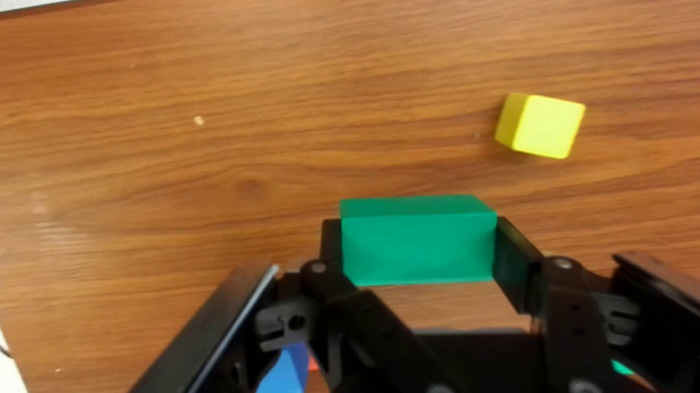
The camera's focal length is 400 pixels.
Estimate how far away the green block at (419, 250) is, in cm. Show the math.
True size ≈ 3.7 cm
Endpoints: (417, 196), (421, 283)
Size in pixels = √((421 − 417)² + (283 − 196)²) = 87 px
Depth = focal length × true size ÷ size in pixels = 400 × 3.7 ÷ 87 = 17.0 cm
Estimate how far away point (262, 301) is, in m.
0.106
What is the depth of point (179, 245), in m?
0.271
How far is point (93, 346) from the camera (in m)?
0.298
